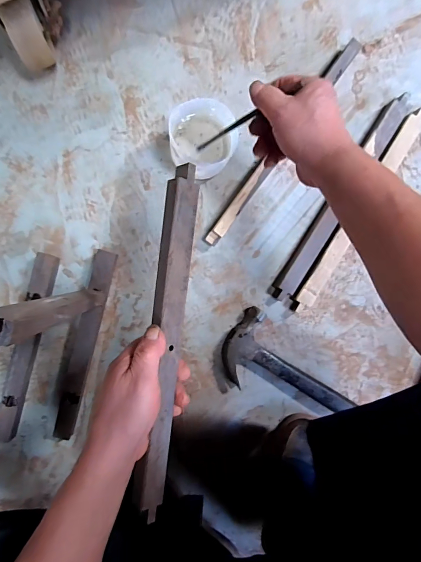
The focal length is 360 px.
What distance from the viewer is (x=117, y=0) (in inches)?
23.18

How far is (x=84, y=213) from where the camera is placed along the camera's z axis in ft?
1.939

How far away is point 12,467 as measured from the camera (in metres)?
0.600

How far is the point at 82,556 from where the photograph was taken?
10.40 inches

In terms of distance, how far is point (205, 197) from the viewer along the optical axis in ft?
1.998

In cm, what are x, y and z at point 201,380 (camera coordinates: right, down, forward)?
(-1.6, 17.6, 61.3)

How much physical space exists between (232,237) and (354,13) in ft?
1.238

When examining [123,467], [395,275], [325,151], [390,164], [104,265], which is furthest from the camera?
[390,164]

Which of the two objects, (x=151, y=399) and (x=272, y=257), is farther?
(x=272, y=257)

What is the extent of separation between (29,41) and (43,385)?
50.5 cm

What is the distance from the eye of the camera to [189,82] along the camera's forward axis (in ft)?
1.979

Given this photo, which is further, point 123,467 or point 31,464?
point 31,464

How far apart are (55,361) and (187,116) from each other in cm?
44.4

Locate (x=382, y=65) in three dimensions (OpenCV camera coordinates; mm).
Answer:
(263, -329, 634)

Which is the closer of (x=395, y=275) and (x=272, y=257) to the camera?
(x=395, y=275)

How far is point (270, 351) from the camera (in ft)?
2.067

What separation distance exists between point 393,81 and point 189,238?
48.5 centimetres

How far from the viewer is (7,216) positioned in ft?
1.895

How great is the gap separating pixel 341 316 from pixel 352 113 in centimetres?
32.5

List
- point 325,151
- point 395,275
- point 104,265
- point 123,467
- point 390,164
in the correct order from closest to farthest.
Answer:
point 123,467
point 395,275
point 325,151
point 104,265
point 390,164

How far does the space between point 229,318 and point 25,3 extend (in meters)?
0.503

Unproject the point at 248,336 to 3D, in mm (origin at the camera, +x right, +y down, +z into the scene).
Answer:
(62, 95, 602)

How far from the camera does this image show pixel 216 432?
2.036 feet
